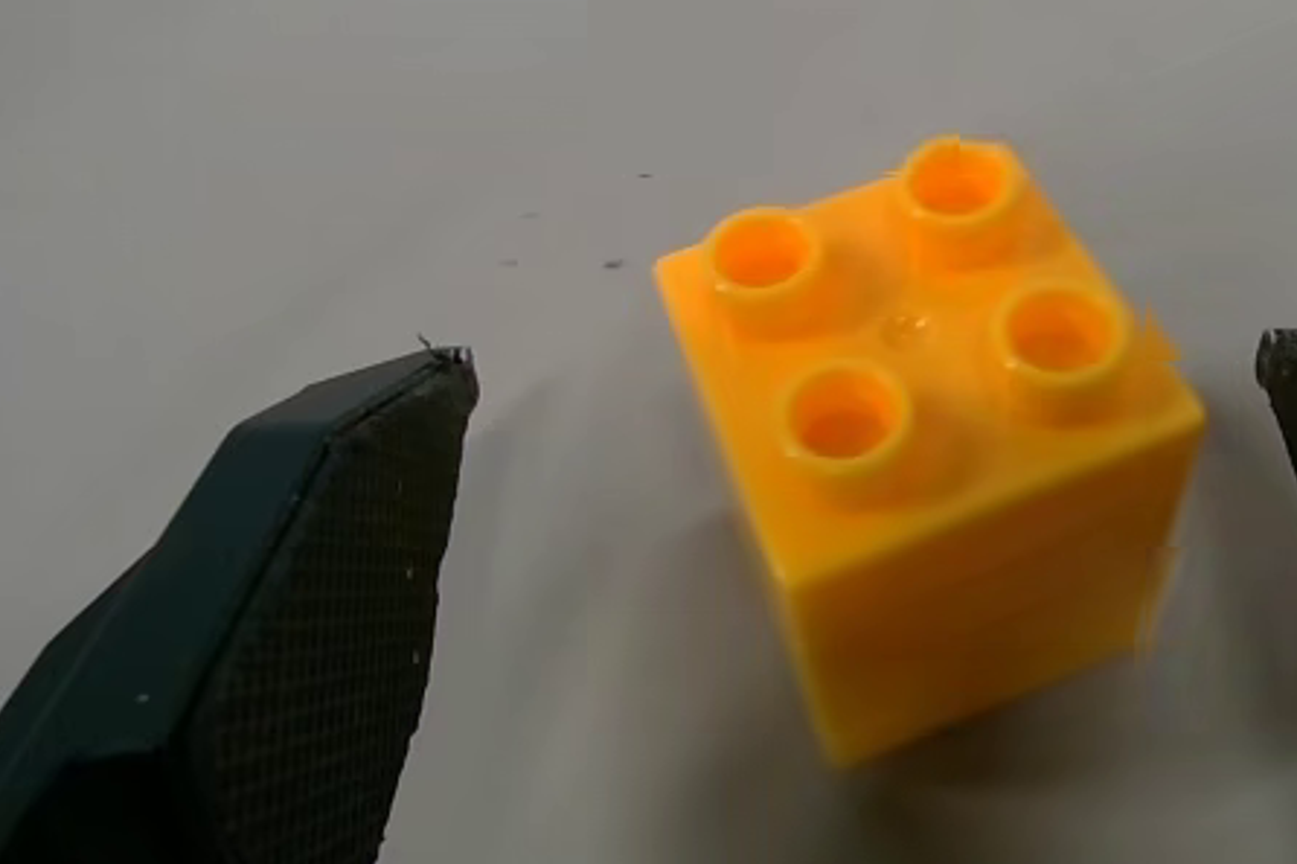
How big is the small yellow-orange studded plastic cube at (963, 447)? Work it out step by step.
True size ≈ 4.5 cm
Edges: (866, 187), (1052, 683)
Size in pixels = √((1052 − 866)² + (683 − 187)²) = 530 px
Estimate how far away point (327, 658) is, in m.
0.068
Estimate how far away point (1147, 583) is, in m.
0.094
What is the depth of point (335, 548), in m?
0.070
